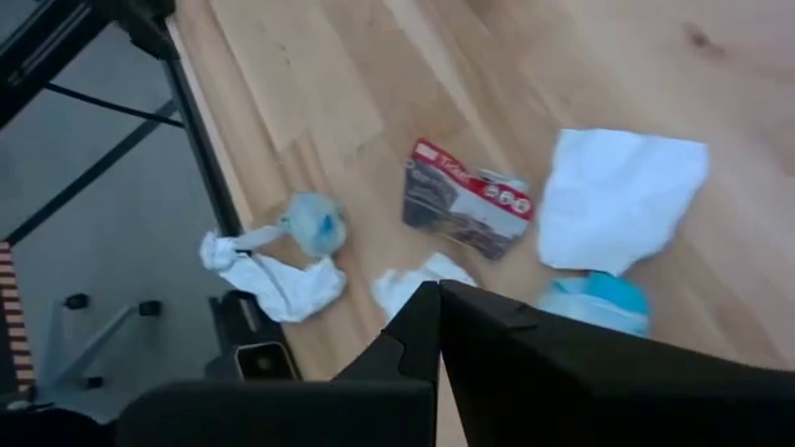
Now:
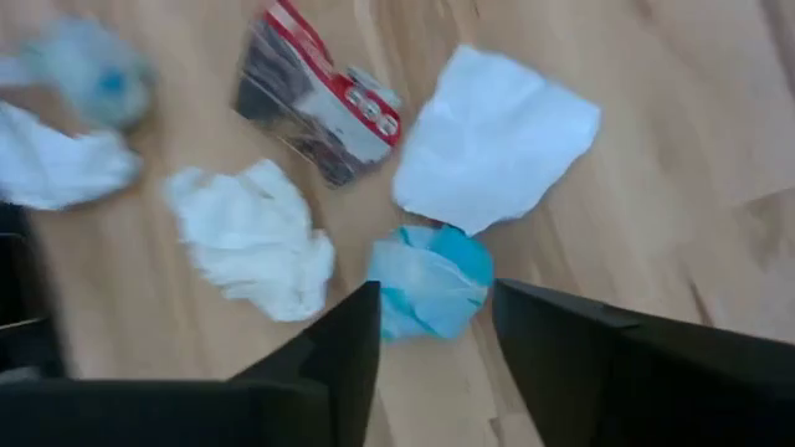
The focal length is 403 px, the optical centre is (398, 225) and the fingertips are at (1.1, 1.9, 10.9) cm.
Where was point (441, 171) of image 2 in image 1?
[574, 229]
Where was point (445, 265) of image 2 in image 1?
[601, 304]
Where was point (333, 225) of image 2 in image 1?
[497, 290]
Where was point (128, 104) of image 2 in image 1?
[339, 237]
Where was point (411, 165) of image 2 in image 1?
[548, 230]
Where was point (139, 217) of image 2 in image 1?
[350, 315]
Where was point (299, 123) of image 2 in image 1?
[455, 221]
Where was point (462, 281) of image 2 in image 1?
[622, 314]
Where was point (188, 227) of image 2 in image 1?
[389, 313]
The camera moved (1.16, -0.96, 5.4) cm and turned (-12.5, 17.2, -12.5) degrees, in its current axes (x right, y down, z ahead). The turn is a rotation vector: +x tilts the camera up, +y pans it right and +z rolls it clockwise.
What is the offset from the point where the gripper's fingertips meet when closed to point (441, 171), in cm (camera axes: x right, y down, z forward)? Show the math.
In image 1: (574, 229)
Lens distortion: small
Corrected for the turn = (574, 229) rotated by (12.5, -17.2, 12.5) degrees = (450, 166)
Shift in x = 450 - 441 = 9 px, too small to triangulate
Depth: about 18.4 cm
Right of the camera = (x - centre x) * depth / focal length = (441 - 398) * 18.4 / 403 = 2.0 cm
Down from the camera = (y - centre y) * depth / focal length = (171 - 225) * 18.4 / 403 = -2.5 cm
Offset = (right, down, depth) - fingertips = (2.0, -2.5, 18.4) - (1.1, 1.9, 10.9) = (0.9, -4.4, 7.5) cm
Would closing now pinch that exact spot? no
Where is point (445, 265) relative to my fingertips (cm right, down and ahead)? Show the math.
In image 1: (601, 304)
Lens distortion: small
Corrected for the turn = (601, 304) rotated by (12.5, -17.2, 12.5) degrees = (453, 237)
Shift in y = 237 - 265 = -28 px
Pixels from centre = 237 - 225 = 12 px
Depth = (focal length * move down - pixels from centre * move ahead) / shift = (403 * (-0.96) - 12 * 5.4) / (-28) = (-386.88 - 64.8) / (-28) = -451.68 / (-28) = 16.1 cm
Right of the camera = (x - centre x) * depth / focal length = (445 - 398) * 16.1 / 403 = 1.9 cm
Down from the camera = (y - centre y) * depth / focal length = (265 - 225) * 16.1 / 403 = 1.6 cm
Offset = (right, down, depth) - fingertips = (1.9, 1.6, 16.1) - (1.1, 1.9, 10.9) = (0.8, -0.3, 5.2) cm
Would closing now pinch that exact spot? no
